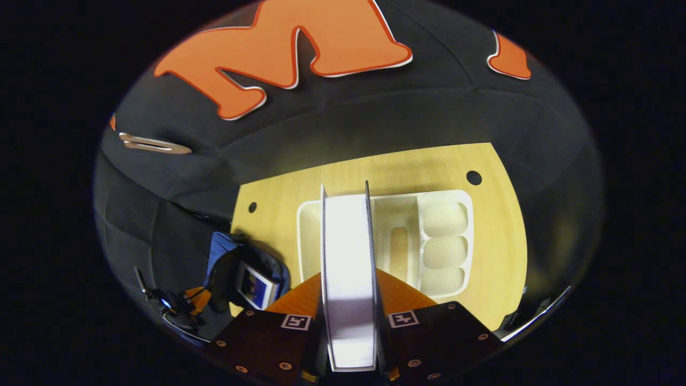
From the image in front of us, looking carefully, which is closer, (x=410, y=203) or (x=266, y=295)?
(x=410, y=203)

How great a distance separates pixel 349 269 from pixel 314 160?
0.499 m

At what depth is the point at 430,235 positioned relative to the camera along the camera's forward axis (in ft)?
0.931

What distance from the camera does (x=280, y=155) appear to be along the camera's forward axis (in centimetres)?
48.9

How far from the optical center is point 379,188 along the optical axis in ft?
1.733

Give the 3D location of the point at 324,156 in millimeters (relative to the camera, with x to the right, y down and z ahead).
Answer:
(-62, -149, 532)

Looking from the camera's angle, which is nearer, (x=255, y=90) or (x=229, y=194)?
(x=255, y=90)

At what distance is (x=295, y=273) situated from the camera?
1.661 ft

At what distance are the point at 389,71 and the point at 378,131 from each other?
0.197m

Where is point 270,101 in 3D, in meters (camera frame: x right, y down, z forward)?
(-0.135, -0.202, 0.251)

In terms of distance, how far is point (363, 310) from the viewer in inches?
3.58

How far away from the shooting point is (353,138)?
0.425 meters

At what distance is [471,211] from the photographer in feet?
0.850

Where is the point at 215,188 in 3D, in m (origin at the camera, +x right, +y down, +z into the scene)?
(-0.624, -0.051, 0.669)

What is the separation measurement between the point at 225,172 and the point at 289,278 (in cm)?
50.2

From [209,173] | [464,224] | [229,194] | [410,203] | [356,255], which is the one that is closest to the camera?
[356,255]

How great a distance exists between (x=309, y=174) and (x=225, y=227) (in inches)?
29.76

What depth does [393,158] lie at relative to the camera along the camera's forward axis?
549 mm

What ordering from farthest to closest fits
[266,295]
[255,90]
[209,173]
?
[209,173] > [266,295] > [255,90]

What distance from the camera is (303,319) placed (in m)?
0.061

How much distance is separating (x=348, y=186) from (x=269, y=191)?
0.340 m

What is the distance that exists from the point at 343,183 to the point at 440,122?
1.211 feet
